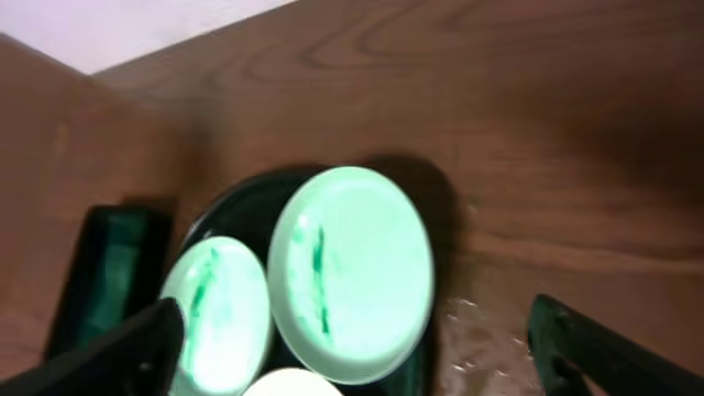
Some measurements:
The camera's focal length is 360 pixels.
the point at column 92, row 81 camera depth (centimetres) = 87.6
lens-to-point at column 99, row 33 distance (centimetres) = 68.7
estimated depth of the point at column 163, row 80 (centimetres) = 69.6
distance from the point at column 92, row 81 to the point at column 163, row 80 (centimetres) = 33.0
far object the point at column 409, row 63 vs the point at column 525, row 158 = point at column 409, row 63
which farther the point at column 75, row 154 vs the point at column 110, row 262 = point at column 75, row 154
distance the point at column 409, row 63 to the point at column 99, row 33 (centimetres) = 65.0
